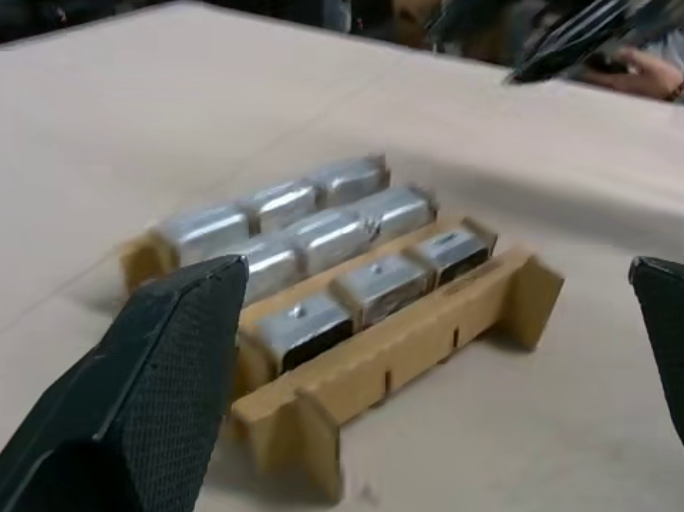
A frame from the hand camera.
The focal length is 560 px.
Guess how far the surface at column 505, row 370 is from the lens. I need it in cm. 28.7 centimeters.
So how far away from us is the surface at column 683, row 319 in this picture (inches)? 3.3 inches.
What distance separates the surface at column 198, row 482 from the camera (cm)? 8.2 centimeters.
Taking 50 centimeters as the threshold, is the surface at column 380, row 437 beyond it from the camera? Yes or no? No.
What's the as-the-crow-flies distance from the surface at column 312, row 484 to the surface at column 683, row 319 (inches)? 7.3 inches.
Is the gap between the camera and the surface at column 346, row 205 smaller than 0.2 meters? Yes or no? No.
